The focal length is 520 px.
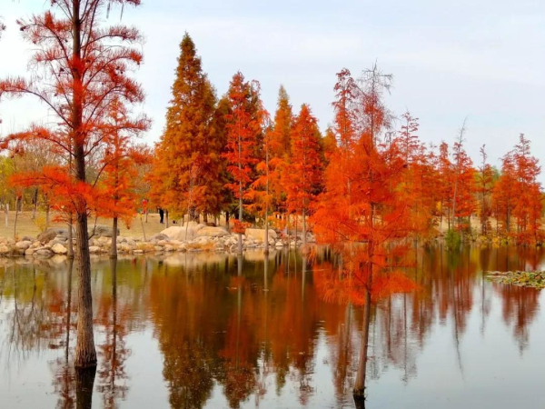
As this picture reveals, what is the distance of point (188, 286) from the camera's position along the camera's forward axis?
81.7ft

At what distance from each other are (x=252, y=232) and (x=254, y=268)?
20.3m

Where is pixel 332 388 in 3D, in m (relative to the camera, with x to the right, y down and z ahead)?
(1.36, 4.14, 11.77)

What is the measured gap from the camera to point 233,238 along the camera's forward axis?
47.4 metres

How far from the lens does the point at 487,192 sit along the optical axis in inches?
2549

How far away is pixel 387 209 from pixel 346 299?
316cm

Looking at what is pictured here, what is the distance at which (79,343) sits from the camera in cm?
1278

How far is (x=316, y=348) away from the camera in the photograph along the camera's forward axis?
583 inches

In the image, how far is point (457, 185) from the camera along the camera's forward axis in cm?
5959

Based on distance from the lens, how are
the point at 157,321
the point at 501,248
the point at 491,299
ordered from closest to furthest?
the point at 157,321 < the point at 491,299 < the point at 501,248

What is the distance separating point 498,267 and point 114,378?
28.7 metres

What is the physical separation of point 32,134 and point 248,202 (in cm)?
3926

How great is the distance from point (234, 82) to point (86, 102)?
27.5 m

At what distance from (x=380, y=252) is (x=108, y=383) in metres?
6.86

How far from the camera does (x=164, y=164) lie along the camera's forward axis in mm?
47688

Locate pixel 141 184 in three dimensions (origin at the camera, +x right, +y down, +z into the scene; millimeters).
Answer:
(-12915, -2011, 51375)

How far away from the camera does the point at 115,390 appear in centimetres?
1153

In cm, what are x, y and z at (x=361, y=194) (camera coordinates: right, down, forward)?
(197, -23, 1159)

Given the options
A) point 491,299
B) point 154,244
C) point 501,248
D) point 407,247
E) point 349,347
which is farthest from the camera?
point 501,248

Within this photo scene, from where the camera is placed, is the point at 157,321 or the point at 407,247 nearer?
the point at 407,247

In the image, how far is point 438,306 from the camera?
21.4m

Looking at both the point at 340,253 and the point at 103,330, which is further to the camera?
the point at 103,330

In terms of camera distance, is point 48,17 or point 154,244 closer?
point 48,17
